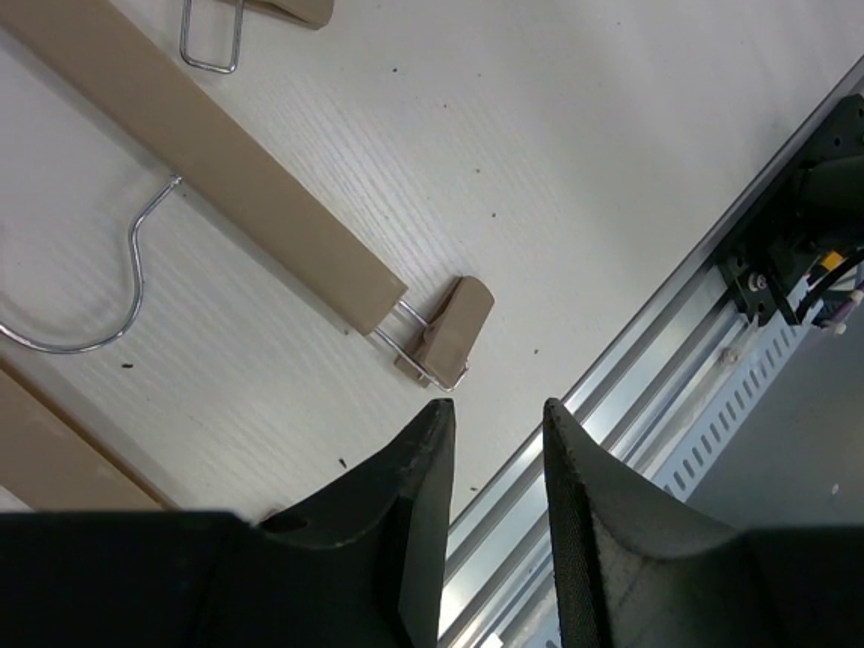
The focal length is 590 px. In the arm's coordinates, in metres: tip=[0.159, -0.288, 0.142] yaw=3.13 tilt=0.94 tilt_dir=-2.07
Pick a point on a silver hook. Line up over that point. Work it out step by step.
Silver hook: at (15, 336)
Going straight down, the gripper lands at: (337, 363)
Error right in the picture ≈ -0.111 m
Error up in the picture ≈ 0.017 m
Picture right, in the arm's axes = (cos(yaw), sin(yaw)) = (cos(3.13), sin(3.13)) = (-1.000, 0.012)
Picture up, in the arm's axes = (-sin(yaw), cos(yaw)) = (-0.012, -1.000)
Move = error right · picture right + error up · picture up = -0.111 · (-1.000, 0.012) + 0.017 · (-0.012, -1.000) = (0.111, -0.018) m
New position = tip + move = (0.159, -0.288) + (0.111, -0.018) = (0.270, -0.306) m
Distance to move = √(0.111² + (-0.018)²) = 0.112 m
Lined up already (within 0.02 m)? 0.112 ≥ 0.02, so no
